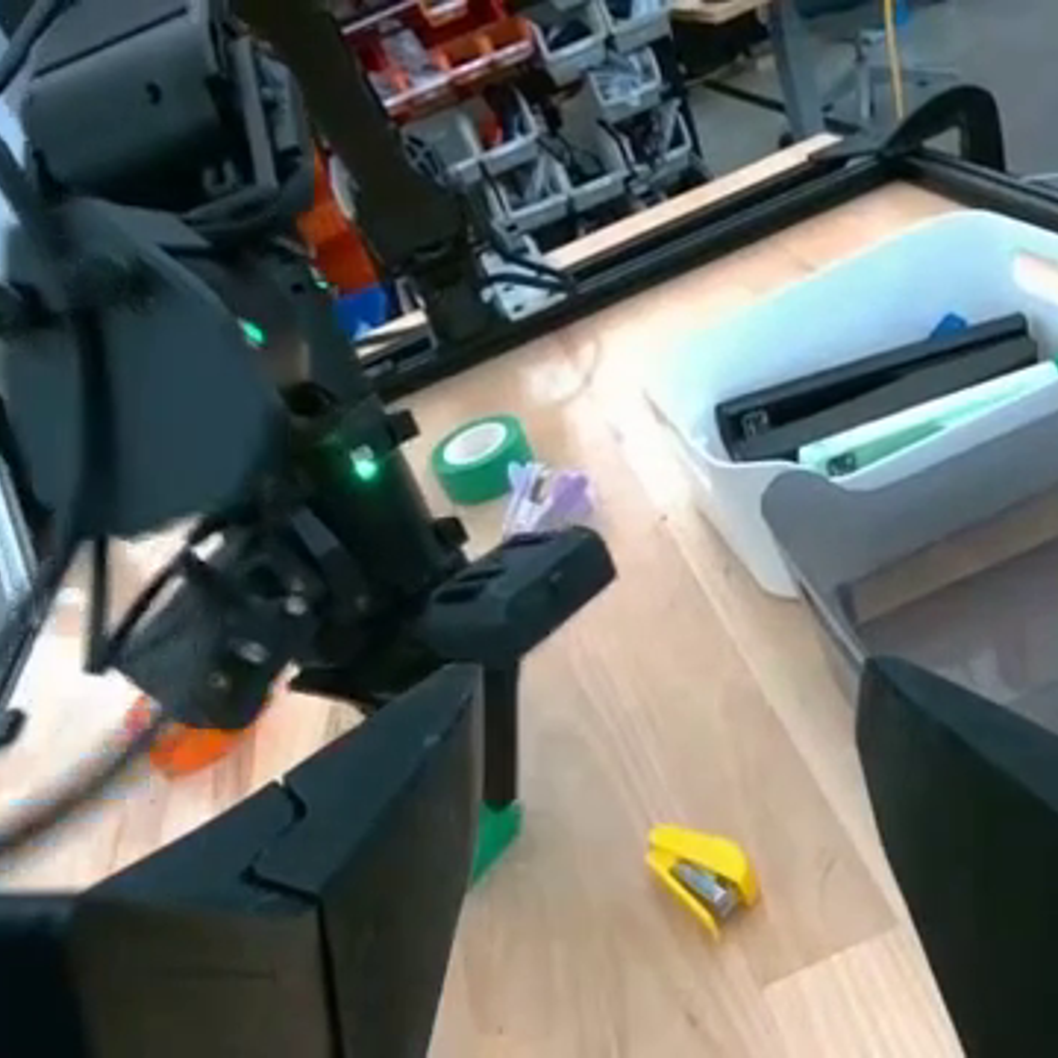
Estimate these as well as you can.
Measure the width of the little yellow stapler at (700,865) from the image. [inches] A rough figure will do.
Around 1 inch, I'd say.
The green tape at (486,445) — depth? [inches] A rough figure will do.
It's roughly 23 inches from the lens.
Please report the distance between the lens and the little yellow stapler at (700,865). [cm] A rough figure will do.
Depth: 31 centimetres.
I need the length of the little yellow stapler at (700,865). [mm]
Probably 36 millimetres.
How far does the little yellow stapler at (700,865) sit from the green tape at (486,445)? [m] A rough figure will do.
Roughly 0.33 metres in a straight line.
